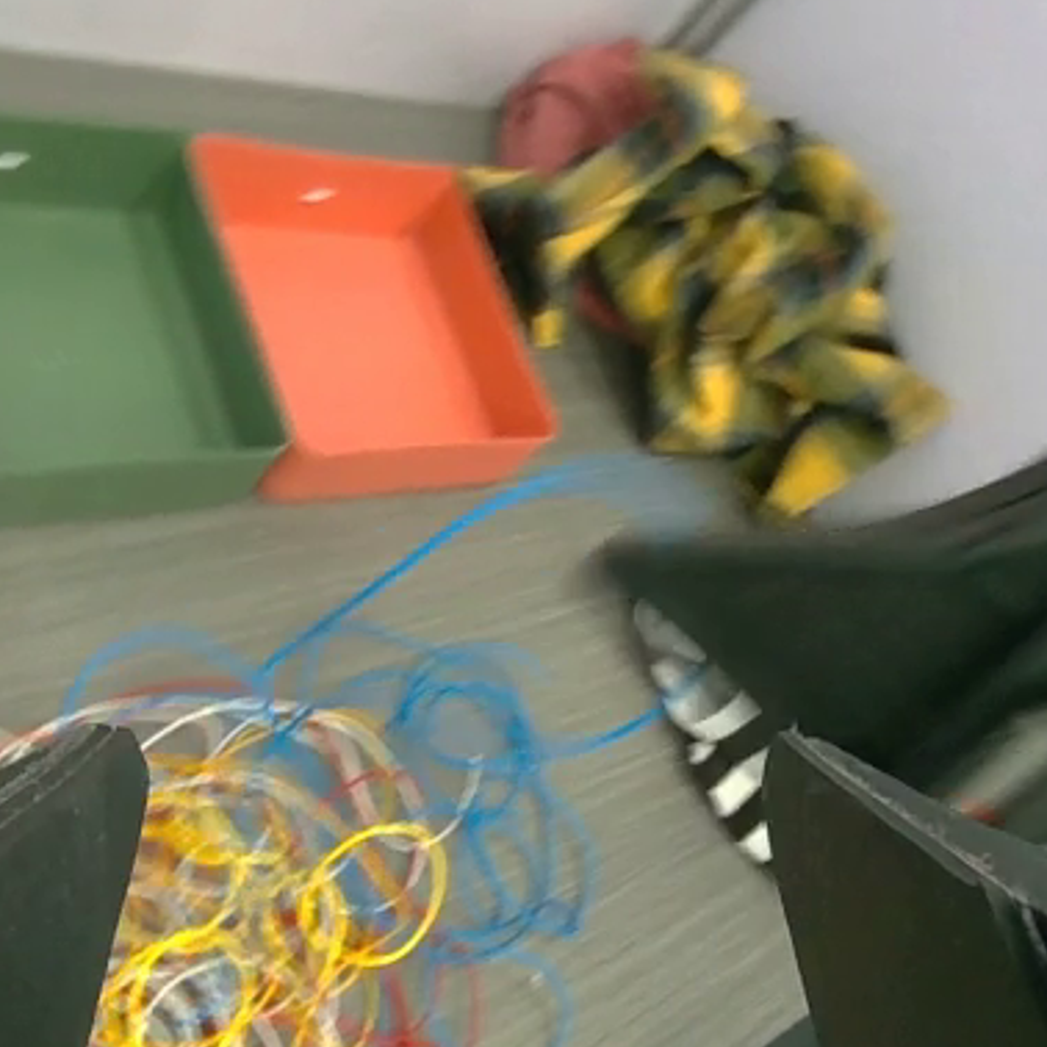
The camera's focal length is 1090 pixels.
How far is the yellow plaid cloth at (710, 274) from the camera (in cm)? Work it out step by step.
Real size: about 28.2 cm
Endpoints: (621, 139), (845, 479)
Apparent size = sqrt((845 - 621)^2 + (479 - 139)^2) = 407 px
Depth = focal length * real size / apparent size = 1090 * 28.2 / 407 = 75.5 cm
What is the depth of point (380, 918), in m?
0.538
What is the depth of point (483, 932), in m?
0.567
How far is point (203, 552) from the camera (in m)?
0.568
